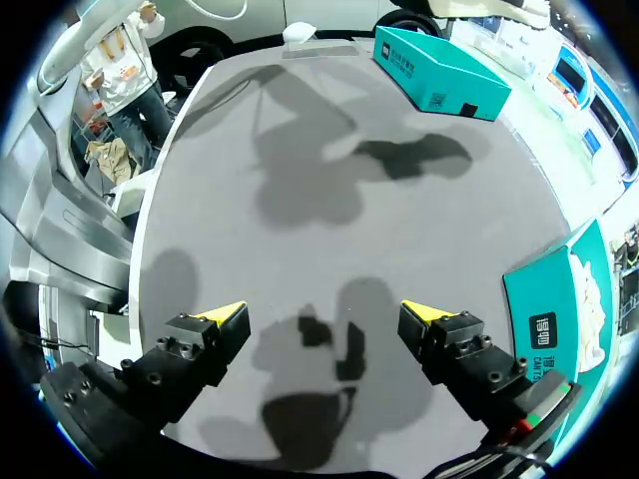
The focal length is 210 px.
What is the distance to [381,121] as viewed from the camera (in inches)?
15.36

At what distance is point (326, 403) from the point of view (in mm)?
195

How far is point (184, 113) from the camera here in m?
0.46

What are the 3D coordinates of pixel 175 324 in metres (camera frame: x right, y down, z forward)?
(-0.057, 0.037, 0.060)

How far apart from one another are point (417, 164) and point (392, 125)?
11.3 centimetres

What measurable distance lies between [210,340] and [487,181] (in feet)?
1.57

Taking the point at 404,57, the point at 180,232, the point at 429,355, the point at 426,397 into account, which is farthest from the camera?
the point at 404,57

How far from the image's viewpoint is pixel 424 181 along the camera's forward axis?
1.062 ft

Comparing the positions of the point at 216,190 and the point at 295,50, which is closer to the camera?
the point at 216,190

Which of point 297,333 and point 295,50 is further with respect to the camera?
point 295,50

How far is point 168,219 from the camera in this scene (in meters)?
0.31

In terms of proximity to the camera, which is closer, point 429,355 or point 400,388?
point 429,355

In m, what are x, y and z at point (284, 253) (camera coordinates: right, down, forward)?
(-0.053, 0.032, 0.279)

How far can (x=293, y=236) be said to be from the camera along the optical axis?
11.37 inches

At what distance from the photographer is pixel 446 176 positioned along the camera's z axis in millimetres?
329

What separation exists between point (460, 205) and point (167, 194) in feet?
1.79

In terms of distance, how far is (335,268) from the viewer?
269 millimetres

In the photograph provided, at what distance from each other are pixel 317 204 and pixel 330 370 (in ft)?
0.75

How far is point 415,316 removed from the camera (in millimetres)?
84

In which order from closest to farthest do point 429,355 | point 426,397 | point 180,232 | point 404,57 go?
point 429,355
point 426,397
point 180,232
point 404,57

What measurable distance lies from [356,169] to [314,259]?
0.17 metres

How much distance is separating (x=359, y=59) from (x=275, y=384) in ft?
2.88

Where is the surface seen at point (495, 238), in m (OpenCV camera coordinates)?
(0.297, 0.015, 0.277)
